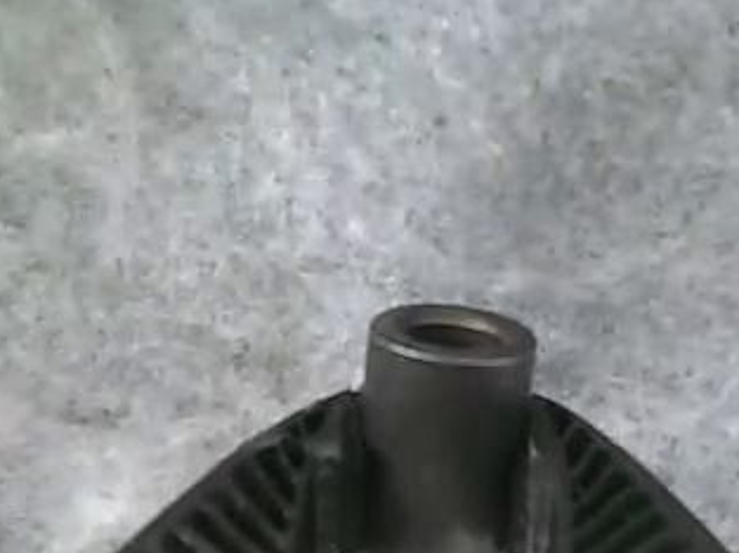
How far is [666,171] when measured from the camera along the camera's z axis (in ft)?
0.450

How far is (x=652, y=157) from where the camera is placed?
137 mm

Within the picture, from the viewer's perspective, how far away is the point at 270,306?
0.494 ft

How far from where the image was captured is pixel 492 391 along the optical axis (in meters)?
0.116

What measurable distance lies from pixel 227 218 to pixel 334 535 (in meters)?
0.049

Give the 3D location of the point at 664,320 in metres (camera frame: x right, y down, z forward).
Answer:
(0.040, 0.006, 0.142)

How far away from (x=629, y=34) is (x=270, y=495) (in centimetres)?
7.2

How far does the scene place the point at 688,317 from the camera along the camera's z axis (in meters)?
0.142

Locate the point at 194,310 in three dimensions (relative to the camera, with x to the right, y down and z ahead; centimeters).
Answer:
(-2.4, 0.5, 15.2)

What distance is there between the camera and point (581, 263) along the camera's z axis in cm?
14.2

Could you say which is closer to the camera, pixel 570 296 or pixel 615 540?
pixel 615 540

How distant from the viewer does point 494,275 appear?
0.474ft

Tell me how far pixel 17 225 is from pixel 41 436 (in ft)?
0.100

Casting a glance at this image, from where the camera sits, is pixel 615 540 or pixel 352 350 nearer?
pixel 615 540

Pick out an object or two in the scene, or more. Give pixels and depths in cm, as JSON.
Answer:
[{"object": "dark sleeve", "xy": [447, 400], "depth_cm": 11.6}]

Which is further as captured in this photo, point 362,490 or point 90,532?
point 90,532

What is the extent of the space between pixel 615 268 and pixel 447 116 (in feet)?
0.100

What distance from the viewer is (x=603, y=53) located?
13.5cm
